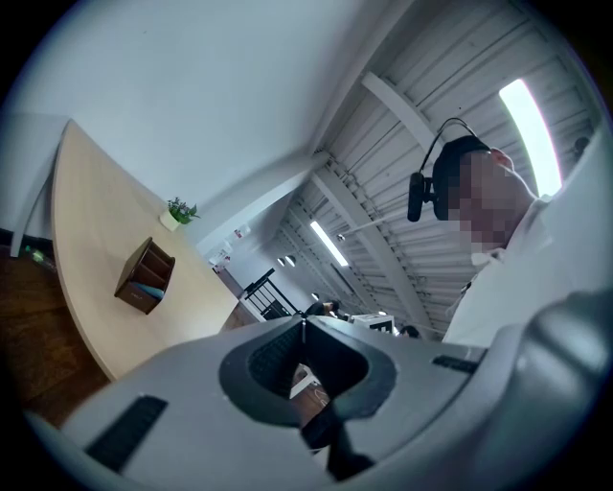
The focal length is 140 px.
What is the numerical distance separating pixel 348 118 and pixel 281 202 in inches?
82.88

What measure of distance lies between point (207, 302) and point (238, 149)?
1201mm

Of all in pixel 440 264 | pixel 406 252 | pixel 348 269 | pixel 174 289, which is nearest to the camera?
pixel 174 289

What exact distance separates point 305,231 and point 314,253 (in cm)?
78.1

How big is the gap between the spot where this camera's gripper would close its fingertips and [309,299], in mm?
4640

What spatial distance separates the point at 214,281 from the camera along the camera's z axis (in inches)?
33.55

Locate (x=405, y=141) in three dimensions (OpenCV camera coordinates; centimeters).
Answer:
(106.7, -111.4, 117.2)

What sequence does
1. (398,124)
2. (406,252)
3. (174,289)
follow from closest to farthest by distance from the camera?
(174,289) → (398,124) → (406,252)

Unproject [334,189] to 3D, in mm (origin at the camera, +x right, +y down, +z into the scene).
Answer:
(449, -878, 2170)

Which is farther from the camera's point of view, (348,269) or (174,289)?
(348,269)

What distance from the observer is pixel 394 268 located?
2.357m

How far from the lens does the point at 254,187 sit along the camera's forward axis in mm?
1608

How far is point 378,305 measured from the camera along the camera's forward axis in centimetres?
412.0

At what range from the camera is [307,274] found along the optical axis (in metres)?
4.485

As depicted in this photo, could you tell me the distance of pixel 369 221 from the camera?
2.283 m

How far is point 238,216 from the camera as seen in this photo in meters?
1.601

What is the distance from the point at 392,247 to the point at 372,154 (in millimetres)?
1599

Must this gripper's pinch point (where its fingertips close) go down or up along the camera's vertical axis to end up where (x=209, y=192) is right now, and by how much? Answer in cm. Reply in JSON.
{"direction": "up", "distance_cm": 58.5}

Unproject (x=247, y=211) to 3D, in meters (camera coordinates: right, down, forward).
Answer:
(-0.732, -0.419, 1.702)

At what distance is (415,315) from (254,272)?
4242 mm

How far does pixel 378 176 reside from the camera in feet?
5.671

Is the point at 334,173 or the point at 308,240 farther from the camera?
the point at 308,240

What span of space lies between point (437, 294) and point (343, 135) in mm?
3101

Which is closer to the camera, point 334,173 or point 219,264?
point 334,173

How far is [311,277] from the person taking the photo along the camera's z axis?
449.8 centimetres

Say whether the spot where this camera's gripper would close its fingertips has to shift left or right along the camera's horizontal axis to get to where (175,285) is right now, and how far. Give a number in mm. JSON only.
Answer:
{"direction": "left", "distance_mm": 512}

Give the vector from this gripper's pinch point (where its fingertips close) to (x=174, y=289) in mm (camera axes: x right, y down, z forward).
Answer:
(-497, 111, 305)
